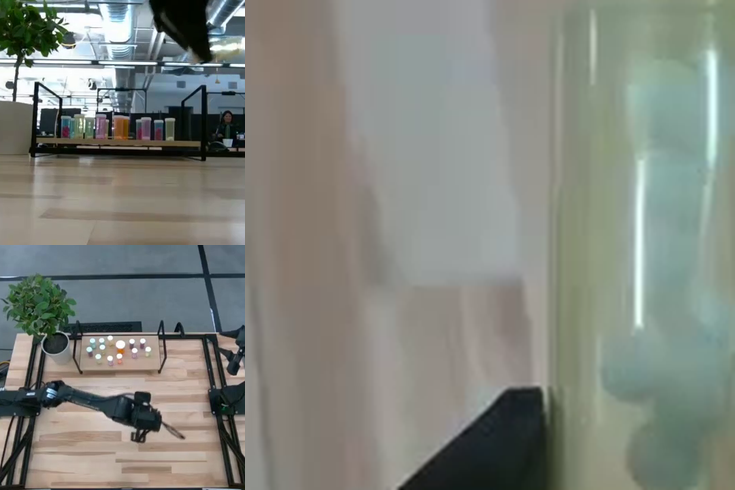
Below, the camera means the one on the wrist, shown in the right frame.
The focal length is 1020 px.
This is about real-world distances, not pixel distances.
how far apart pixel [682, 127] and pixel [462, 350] 173 millimeters
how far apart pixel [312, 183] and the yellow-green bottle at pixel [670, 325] 201 millimeters
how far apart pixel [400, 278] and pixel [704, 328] 183 millimeters
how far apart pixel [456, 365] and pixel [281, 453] 56 millimeters
